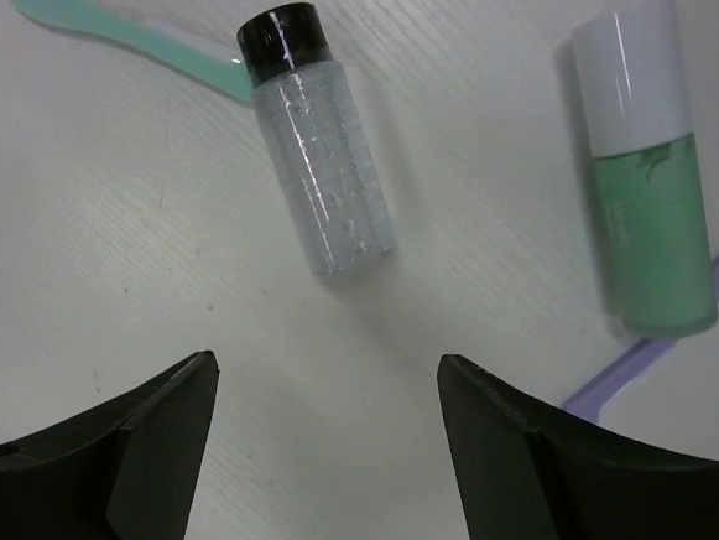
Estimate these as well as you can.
State the distance between the gripper fingertips and the vial located at <308, 118>. Measure in centimeters. Round it. -> about 8 cm
How far does the thin purple stick lie from the point of view of this shot? Measure in centimeters. Round it. -> about 21 cm
How much approach distance remains between the fingertips and the green tube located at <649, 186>? Measure in centimeters. Round it. -> about 5 cm
How far do I shift left or right to line up with the thin purple stick? Measure in centimeters. Round it. -> right: 12 cm
left or right for the green tube -> right
